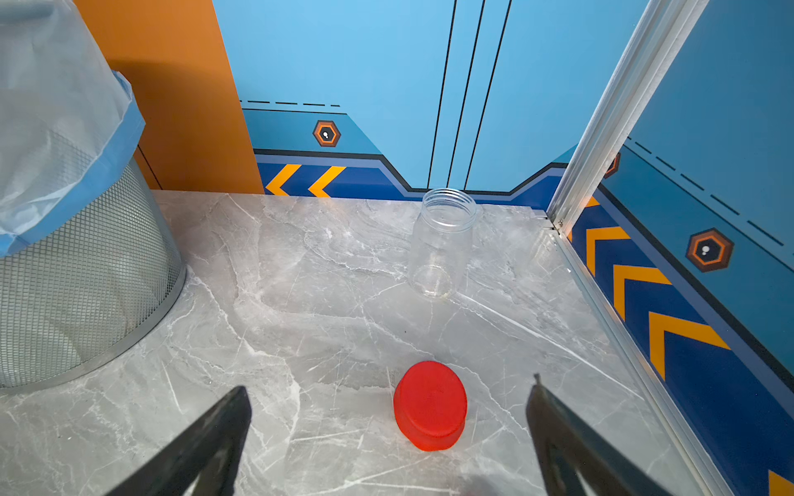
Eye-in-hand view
Operator: What horizontal-and-vertical displacement aligns the gripper with the pale plastic bag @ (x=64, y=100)? Roughly is fine. Reply in plain English.
Robot: Correction is 24 centimeters to the left and 8 centimeters up.
Operator: How far are the fingers' ends from the jar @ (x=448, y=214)? Roughly is fine. Reply in plain English.
Robot: Distance is 24 centimeters.
Operator: Along the line the hand is pointing, how far ahead of the fingertips does the pale plastic bag lie? Roughly is fine. Reply in plain English.
Robot: 16 centimeters more.
